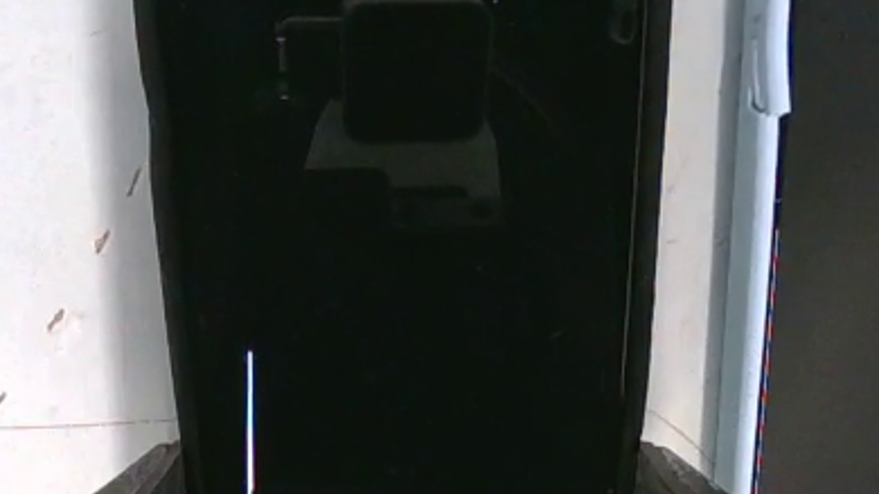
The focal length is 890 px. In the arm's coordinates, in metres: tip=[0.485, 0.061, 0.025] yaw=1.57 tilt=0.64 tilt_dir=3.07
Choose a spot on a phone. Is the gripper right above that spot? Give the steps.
Phone: pixel (402, 16)
Going straight down, the gripper lands at: (417, 463)
Error right in the picture ~ -0.002 m
Error up in the picture ~ 0.070 m
Picture right, in the arm's axes = (cos(yaw), sin(yaw)) = (cos(1.57), sin(1.57)) = (0.001, 1.000)
Picture up, in the arm's axes = (-sin(yaw), cos(yaw)) = (-1.000, 0.001)
Move = error right * picture right + error up * picture up = -0.002 * (0.001, 1.000) + 0.070 * (-1.000, 0.001) = (-0.070, -0.002) m
New position = tip + move = (0.485, 0.061) + (-0.070, -0.002) = (0.415, 0.059) m
Length of the move = sqrt((-0.070)**2 + (-0.002)**2) = 0.070 m
Lined up (within 0.02 m)? 0.070 >= 0.02, so no
